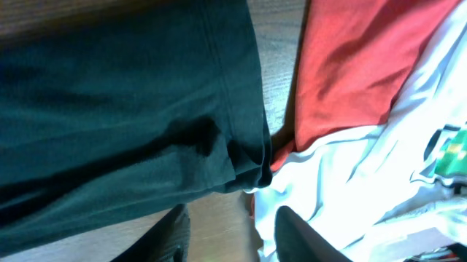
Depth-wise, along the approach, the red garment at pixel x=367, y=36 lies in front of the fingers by 4 in.
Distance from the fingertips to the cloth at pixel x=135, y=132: 4 in.
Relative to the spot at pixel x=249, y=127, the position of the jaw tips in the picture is lower.
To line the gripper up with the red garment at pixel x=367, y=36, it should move 3 in to the right and 3 in up.
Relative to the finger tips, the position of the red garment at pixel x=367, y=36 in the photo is higher.
